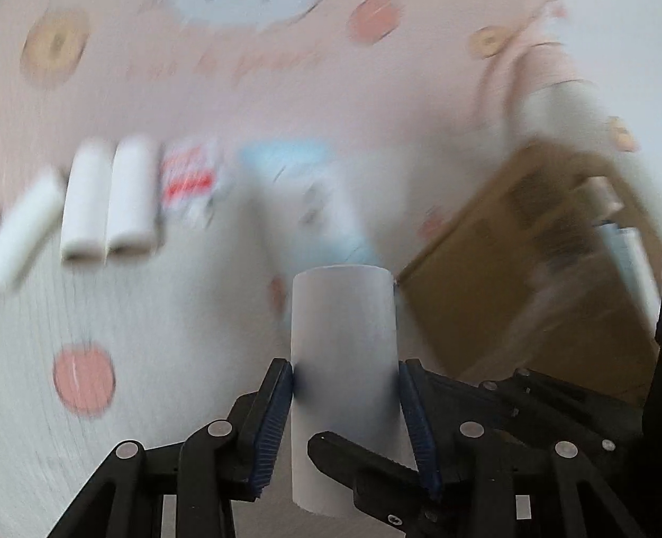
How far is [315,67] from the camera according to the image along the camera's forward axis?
12.65 inches

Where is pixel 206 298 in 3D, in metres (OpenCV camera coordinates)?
(-0.098, 0.022, 0.241)

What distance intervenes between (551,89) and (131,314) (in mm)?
571

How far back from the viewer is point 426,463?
68 mm

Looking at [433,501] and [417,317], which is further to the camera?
[417,317]

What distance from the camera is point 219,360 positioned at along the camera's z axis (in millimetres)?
223

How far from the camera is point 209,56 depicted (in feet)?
0.83

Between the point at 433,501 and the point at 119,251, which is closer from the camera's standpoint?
the point at 433,501

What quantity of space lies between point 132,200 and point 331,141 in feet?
0.80

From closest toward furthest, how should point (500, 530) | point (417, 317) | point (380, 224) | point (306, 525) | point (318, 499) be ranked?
1. point (500, 530)
2. point (318, 499)
3. point (306, 525)
4. point (417, 317)
5. point (380, 224)

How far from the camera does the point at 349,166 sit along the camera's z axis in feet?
1.21

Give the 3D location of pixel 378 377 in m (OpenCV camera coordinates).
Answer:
(0.017, 0.039, 0.112)

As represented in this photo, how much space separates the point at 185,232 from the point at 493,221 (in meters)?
0.24

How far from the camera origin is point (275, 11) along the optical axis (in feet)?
0.84

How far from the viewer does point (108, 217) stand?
204 mm

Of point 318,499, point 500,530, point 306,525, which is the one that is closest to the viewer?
point 500,530

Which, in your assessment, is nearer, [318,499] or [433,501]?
[433,501]

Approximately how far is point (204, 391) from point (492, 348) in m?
0.22

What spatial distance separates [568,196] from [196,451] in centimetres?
21.1

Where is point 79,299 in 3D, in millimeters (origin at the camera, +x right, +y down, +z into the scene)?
(-200, 21, 200)

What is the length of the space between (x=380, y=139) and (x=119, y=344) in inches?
14.82

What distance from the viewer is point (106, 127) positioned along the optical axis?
23.2 centimetres

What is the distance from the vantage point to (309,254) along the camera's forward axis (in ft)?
0.81
